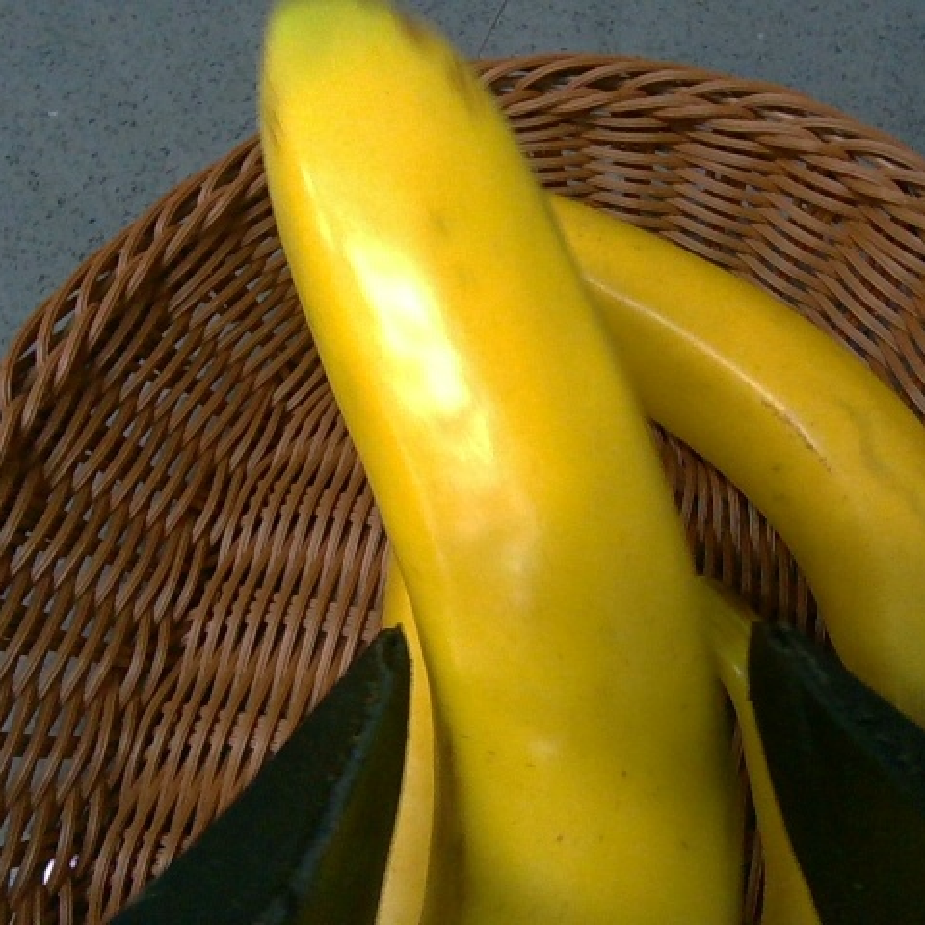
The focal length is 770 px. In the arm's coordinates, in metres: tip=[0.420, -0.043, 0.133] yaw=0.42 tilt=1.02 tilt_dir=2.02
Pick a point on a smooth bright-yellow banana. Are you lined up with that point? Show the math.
Smooth bright-yellow banana: pixel (490, 542)
Going straight down, the gripper lands at: (550, 643)
Offset right in the image ≈ -0.008 m
Offset up in the image ≈ 0.007 m
Image right, in the arm's axes = (cos(yaw), sin(yaw)) = (cos(0.42), sin(0.42)) = (0.913, 0.408)
Image up, in the arm's axes = (-sin(yaw), cos(yaw)) = (-0.408, 0.913)
Move = offset right × image right + offset up × image up = -0.008 × (0.913, 0.408) + 0.007 × (-0.408, 0.913) = (-0.010, 0.003) m
Goal = tip + move = (0.420, -0.043) + (-0.010, 0.003) = (0.410, -0.040) m
Length of the move = √((-0.010)² + 0.003²) = 0.010 m
Lined up (within 0.02 m)? 0.010 < 0.02, so yes
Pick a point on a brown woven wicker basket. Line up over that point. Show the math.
Brown woven wicker basket: pixel (105, 502)
Going straight down, the gripper lands at: (550, 643)
Offset right in the image ≈ -0.109 m
Offset up in the image ≈ 0.056 m
Image right, in the arm's axes = (cos(yaw), sin(yaw)) = (cos(0.42), sin(0.42)) = (0.913, 0.408)
Image up, in the arm's axes = (-sin(yaw), cos(yaw)) = (-0.408, 0.913)
Move = offset right × image right + offset up × image up = -0.109 × (0.913, 0.408) + 0.056 × (-0.408, 0.913) = (-0.122, 0.007) m
Goal = tip + move = (0.420, -0.043) + (-0.122, 0.007) = (0.298, -0.036) m
Length of the move = √((-0.122)² + 0.007²) = 0.122 m
Lined up before moving (within 0.02 m)? 0.122 ≥ 0.02, so no
